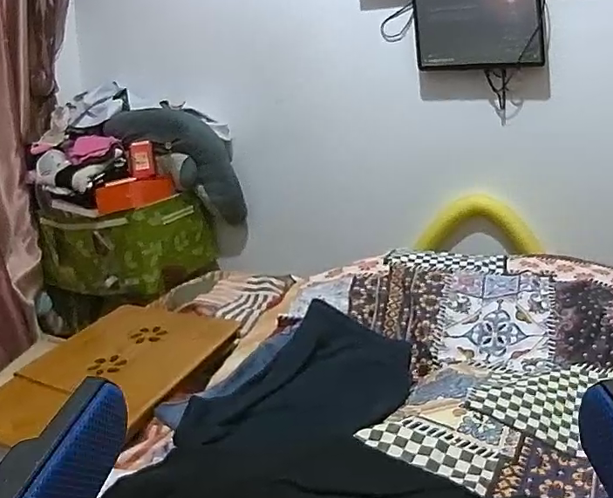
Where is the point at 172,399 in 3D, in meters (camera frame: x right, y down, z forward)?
(-0.231, 0.255, 0.878)

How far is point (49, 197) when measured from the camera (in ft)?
5.96

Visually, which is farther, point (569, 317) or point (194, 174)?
point (194, 174)

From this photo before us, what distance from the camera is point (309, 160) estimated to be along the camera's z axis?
1.88m

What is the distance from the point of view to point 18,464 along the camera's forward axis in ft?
0.28

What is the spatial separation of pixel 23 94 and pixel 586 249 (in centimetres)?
215.0

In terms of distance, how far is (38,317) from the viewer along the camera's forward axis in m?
1.79

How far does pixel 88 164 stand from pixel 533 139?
1.48 meters

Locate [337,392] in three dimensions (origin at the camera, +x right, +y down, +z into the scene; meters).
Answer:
(0.040, 0.199, 0.729)

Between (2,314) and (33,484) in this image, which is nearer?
(33,484)

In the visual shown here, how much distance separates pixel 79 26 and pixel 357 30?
1.31 metres

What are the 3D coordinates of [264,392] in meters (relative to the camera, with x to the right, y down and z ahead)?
(-0.060, 0.199, 0.731)

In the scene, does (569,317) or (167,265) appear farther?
(167,265)

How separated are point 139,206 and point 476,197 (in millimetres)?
1098

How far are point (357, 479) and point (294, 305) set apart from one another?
0.57m

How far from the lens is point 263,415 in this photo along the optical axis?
2.298ft

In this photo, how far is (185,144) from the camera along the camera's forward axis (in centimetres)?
183.8

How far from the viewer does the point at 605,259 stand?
5.117 feet

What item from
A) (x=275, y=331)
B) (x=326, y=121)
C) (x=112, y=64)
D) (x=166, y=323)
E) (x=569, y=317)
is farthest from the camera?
(x=112, y=64)

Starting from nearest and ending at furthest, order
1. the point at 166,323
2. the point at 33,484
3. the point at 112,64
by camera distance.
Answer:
1. the point at 33,484
2. the point at 166,323
3. the point at 112,64

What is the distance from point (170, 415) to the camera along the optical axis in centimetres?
72.0

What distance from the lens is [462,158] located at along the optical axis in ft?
5.44

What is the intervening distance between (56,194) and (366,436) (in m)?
1.60
